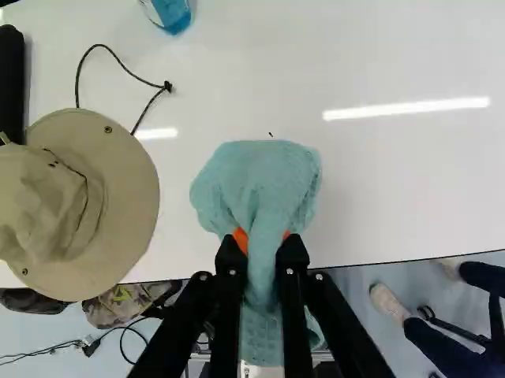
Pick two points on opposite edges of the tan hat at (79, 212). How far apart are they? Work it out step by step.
True span ≈ 32.3 cm
Edge pixels: (79, 109), (79, 300)
Apparent span = 300 − 109 = 191 px
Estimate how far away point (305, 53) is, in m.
0.312
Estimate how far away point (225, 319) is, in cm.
9.7
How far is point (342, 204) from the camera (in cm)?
29.3
